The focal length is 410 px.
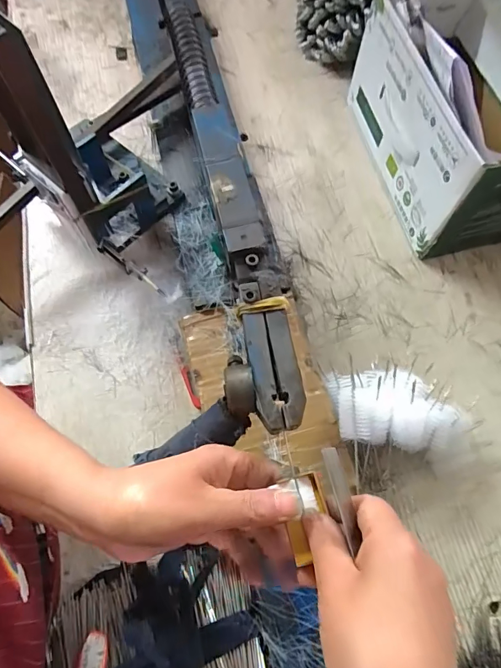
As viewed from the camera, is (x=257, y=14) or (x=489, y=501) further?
(x=257, y=14)

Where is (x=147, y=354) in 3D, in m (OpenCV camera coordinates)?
(-0.114, 0.025, 0.448)

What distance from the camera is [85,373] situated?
0.438 meters

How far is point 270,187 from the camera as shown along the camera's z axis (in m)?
0.556

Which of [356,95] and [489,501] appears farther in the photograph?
[356,95]

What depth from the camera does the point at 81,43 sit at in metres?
0.677

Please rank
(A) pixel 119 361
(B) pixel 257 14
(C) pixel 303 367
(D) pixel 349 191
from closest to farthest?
(C) pixel 303 367 → (A) pixel 119 361 → (D) pixel 349 191 → (B) pixel 257 14

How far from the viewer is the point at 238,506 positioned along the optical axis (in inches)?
9.48

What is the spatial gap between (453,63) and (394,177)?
15.7 cm

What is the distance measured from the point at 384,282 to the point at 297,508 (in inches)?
12.73

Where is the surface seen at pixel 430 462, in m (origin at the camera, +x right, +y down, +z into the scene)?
(0.170, 0.125, 0.394)

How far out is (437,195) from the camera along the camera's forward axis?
447mm

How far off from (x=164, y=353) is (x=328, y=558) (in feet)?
0.930

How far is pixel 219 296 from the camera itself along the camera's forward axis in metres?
0.420

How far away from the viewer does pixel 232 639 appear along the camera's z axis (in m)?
0.303

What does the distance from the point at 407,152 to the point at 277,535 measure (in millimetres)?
422

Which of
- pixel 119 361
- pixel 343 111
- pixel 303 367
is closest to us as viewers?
pixel 303 367

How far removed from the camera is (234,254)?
32.1 centimetres

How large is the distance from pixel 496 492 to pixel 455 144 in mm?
335

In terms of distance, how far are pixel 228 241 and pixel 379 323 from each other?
0.225 m

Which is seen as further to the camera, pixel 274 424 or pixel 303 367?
pixel 303 367

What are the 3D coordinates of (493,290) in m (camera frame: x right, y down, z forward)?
(0.278, -0.047, 0.491)

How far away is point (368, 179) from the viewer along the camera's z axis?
1.774 feet
